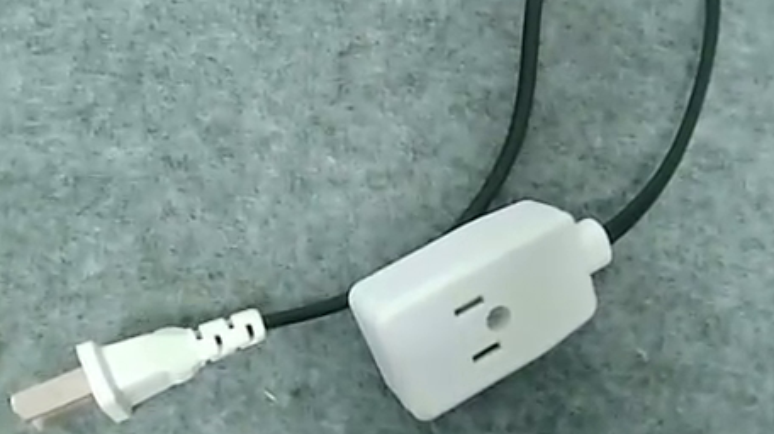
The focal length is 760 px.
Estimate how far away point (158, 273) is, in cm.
17.8
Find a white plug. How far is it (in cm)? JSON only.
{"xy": [477, 304], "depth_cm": 15.8}
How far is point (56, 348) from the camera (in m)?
0.174
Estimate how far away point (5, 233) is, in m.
0.177
